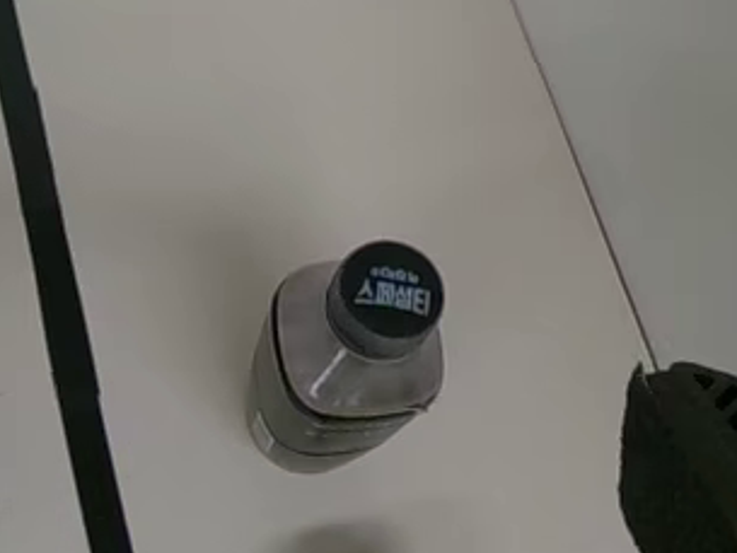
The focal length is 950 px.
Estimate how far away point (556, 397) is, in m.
0.523
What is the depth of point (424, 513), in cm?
48.1
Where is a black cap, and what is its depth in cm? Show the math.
Location: (382, 295)
Edge pixels: (343, 340), (426, 256)
Apparent size = sqrt((426 - 343)^2 + (340 - 256)^2) = 118 px
Actual size: about 4.3 cm
Depth = focal length * actual size / apparent size = 950 * 4.3 / 118 = 34.6 cm
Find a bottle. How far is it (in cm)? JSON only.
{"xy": [346, 363], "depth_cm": 35.0}
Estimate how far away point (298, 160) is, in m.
0.536
